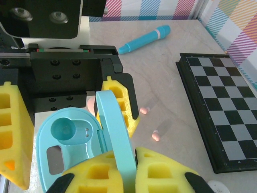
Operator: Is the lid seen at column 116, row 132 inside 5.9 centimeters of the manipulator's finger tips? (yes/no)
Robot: Yes.
